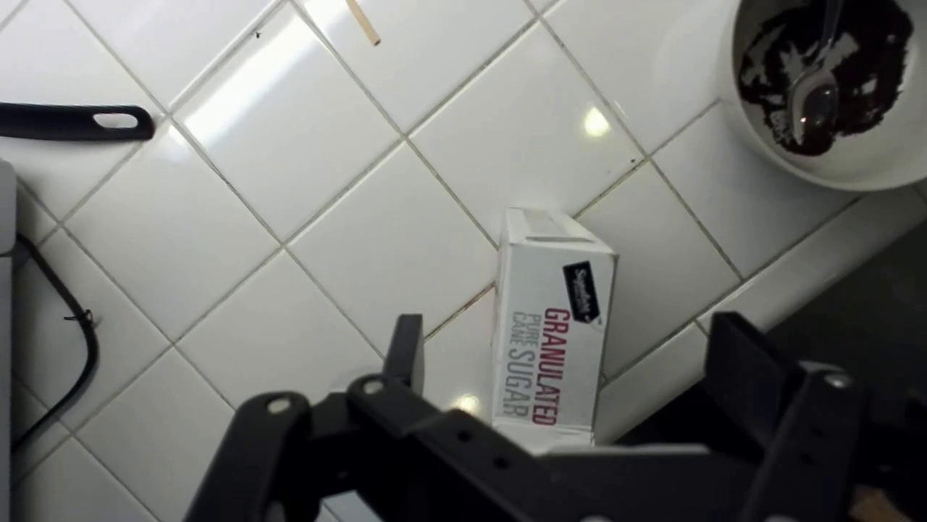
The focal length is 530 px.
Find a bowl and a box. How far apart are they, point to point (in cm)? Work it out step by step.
Bowl: at (870, 158), depth: about 30.6 cm
Box: at (555, 278), depth: about 18.7 cm
Offset in the image plane: about 21.2 cm
Depth offset = 30.6 - 18.7 = 11.9 cm
Total distance = sqrt(offset in the image plane^2 + depth offset^2) = sqrt(21.2^2 + 11.9^2) = 24.3 cm
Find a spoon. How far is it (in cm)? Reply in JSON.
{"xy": [815, 91], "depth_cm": 30.4}
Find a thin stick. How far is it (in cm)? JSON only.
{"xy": [368, 27], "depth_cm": 33.5}
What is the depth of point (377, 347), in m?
0.369
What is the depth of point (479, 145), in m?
0.343
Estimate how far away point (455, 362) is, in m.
0.368
